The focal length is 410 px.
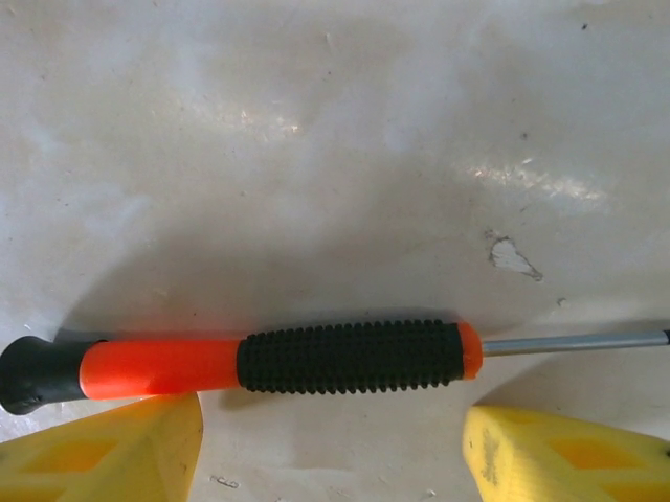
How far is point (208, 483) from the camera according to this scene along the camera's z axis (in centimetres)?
10.0

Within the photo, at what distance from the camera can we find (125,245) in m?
0.085

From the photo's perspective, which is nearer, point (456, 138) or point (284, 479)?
point (456, 138)

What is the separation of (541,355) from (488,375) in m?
0.012

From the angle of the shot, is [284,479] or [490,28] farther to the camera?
[284,479]

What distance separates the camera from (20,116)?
7.9 centimetres

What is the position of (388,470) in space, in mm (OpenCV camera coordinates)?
(12, 50, 95)

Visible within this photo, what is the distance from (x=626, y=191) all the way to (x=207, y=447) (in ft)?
0.340

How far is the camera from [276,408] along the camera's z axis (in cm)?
9.2

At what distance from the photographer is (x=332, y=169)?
78 millimetres

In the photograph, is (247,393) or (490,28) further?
(247,393)

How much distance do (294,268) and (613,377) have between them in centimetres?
7.0

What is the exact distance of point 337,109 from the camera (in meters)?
0.075

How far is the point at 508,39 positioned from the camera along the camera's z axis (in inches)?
2.74

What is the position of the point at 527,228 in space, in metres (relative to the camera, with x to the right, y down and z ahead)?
(0.036, -0.005, 0.078)

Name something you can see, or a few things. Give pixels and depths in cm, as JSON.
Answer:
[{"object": "small chip", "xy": [513, 256], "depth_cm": 7.9}, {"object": "screwdriver", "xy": [315, 359], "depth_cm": 8.1}]

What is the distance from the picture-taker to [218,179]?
79 mm

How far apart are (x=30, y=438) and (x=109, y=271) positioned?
0.033 metres
